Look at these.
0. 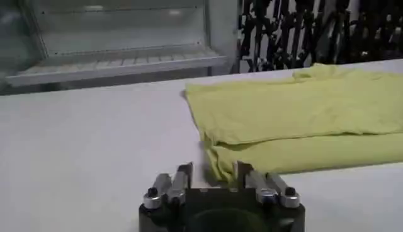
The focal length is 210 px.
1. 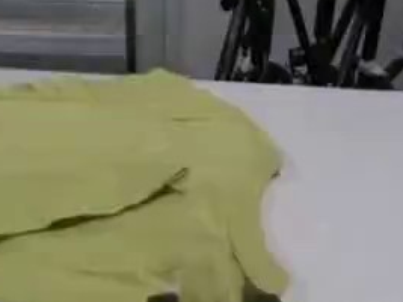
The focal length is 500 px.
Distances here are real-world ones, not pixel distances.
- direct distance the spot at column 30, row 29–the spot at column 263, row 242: 939 mm
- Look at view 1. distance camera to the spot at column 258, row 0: 1010 mm
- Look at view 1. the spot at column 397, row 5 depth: 1213 mm
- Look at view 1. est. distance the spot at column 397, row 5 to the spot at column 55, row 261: 1169 mm
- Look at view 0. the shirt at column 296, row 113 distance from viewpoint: 340 mm
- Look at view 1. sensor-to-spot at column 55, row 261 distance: 256 mm
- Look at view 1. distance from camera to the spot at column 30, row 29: 1074 mm
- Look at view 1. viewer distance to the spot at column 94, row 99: 492 mm
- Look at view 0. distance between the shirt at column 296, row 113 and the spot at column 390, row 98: 206 mm
